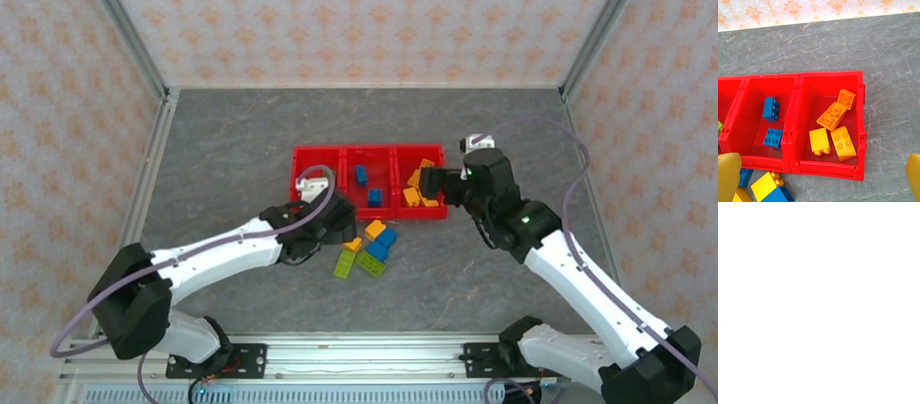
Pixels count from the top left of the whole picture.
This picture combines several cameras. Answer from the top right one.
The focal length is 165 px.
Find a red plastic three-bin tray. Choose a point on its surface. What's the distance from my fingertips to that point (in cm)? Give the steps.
Where the fingertips would meet: pixel (824, 161), depth ~ 9.3 cm
Red plastic three-bin tray: pixel (830, 75), depth ~ 30.9 cm
Forward = object depth - fingertip depth = 30.9 - 9.3 = 21.6 cm
Right of the fingertips ~ 1.3 cm
Down from the fingertips ~ -7.9 cm
Straight-line distance = sqrt(forward**2 + right**2 + down**2) = sqrt(21.6**2 + 1.3**2 + (-7.9)**2) = 23.0 cm
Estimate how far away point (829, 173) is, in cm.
26.7
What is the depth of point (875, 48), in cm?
42.0
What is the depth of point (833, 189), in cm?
28.6
